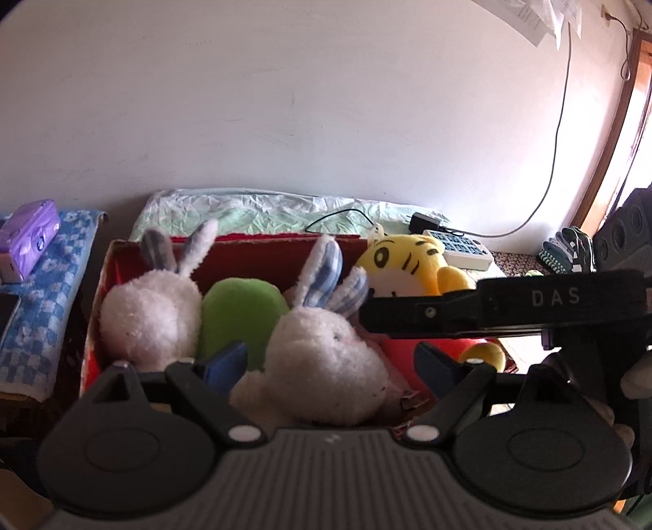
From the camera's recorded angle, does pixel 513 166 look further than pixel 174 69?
Yes

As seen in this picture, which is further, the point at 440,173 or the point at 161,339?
the point at 440,173

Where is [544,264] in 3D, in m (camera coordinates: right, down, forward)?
(0.939, -0.031, 1.137)

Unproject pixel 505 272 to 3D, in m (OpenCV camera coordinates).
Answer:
(0.600, 0.001, 0.962)

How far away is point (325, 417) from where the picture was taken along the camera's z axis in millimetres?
143

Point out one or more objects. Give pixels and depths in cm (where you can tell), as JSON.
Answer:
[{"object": "purple tissue pack", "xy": [29, 237]}, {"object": "crumpled pale green sheet", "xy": [245, 212], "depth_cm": 56.1}]

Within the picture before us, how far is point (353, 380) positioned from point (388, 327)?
3.5 centimetres

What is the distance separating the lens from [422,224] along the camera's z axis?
2.182 ft

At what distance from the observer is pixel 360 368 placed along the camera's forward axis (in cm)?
15.2

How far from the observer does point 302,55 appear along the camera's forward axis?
0.49 meters

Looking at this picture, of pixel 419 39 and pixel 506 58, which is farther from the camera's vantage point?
pixel 506 58

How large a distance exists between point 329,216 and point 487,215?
641 mm

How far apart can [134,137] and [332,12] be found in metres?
0.47

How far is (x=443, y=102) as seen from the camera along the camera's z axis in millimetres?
648

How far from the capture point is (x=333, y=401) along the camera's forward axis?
0.14m

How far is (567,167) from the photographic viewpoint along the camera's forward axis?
93.7 cm

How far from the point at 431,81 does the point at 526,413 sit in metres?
0.76

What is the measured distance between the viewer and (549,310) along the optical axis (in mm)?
87
